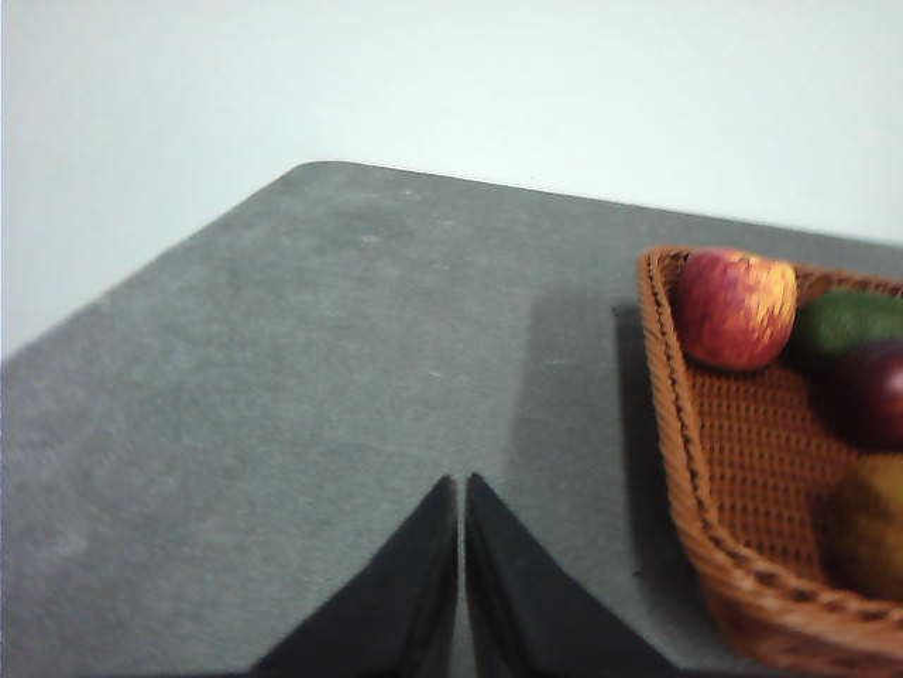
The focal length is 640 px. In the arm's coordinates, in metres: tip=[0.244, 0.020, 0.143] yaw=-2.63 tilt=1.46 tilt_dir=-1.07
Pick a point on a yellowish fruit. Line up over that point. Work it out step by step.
Yellowish fruit: pixel (867, 527)
Where the gripper would land: below the picture
Offset right in the picture ≈ 0.164 m
Offset up in the picture ≈ 0.092 m
Picture right, in the arm's axes = (cos(yaw), sin(yaw)) = (cos(-2.63), sin(-2.63)) = (-0.872, -0.490)
Picture up, in the arm's axes = (-sin(yaw), cos(yaw)) = (0.490, -0.872)
Move = offset right × picture right + offset up × picture up = 0.164 × (-0.872, -0.490) + 0.092 × (0.490, -0.872) = (-0.098, -0.161) m
Goal = tip + move = (0.244, 0.020) + (-0.098, -0.161) = (0.146, -0.141) m
Length of the move = √((-0.098)² + (-0.161)²) = 0.188 m
Already lined up (within 0.02 m)? 0.188 ≥ 0.02, so no
